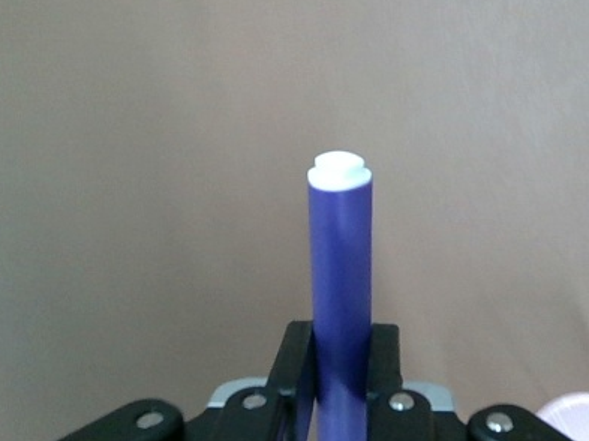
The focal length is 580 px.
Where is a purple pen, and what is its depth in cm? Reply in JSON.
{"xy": [340, 182], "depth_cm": 13.5}
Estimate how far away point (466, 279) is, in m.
0.361
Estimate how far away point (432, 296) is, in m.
0.363
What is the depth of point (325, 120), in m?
0.367
